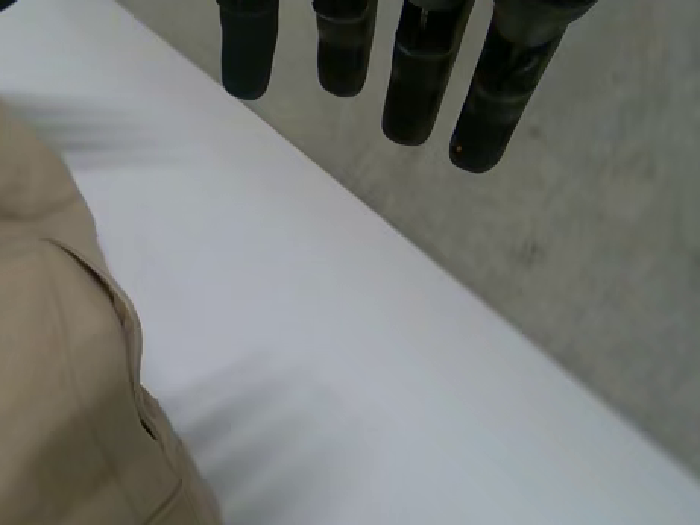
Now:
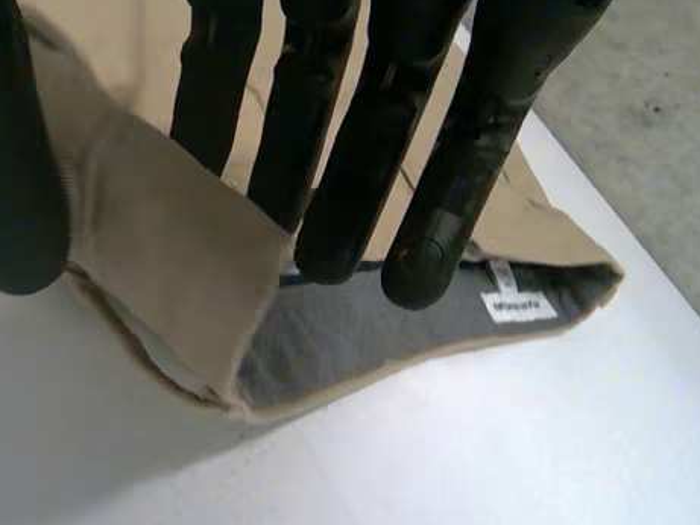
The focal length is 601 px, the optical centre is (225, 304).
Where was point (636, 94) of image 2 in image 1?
[514, 238]
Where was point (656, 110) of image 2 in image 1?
[533, 250]
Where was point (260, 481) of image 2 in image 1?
out of view
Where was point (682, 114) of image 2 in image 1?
[555, 250]
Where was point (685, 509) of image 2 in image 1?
out of view
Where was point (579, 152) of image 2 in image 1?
[482, 291]
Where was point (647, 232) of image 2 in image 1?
[560, 353]
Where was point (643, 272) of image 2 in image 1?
[560, 395]
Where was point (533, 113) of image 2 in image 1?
[435, 263]
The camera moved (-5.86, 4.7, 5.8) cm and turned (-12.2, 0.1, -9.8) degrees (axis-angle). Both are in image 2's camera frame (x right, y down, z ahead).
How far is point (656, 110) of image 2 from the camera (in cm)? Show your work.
Same point in image 1: (533, 250)
Lens distortion: small
Without the rotation = (533, 250) rotated by (12.2, -0.1, 9.8) degrees = (558, 173)
Disparity in x = 558 - 656 = -98 px
Pixels from centre = 558 - 225 = 333 px
Depth = (focal length * move right - pixels from centre * move ahead) / disparity = (601 * (-5.86) - 333 * 5.8) / (-98) = (-3521.86 - 1931.4) / (-98) = -5453.26 / (-98) = 55.6 cm
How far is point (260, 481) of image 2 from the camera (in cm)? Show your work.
Same point in image 1: out of view, so can't triangulate
Estimated depth: about 17.5 cm
